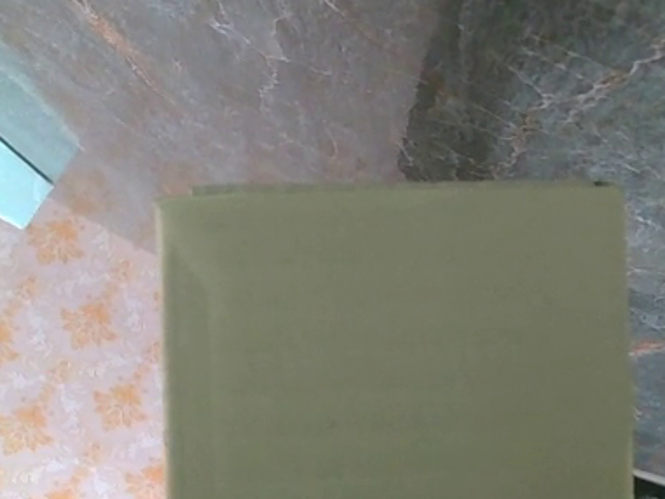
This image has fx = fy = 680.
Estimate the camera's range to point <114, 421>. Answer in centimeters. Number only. 75.6
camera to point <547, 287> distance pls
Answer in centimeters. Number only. 5.9
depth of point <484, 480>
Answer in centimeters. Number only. 5.8
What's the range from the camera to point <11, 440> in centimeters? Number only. 73.2
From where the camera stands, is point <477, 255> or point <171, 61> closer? point <477, 255>
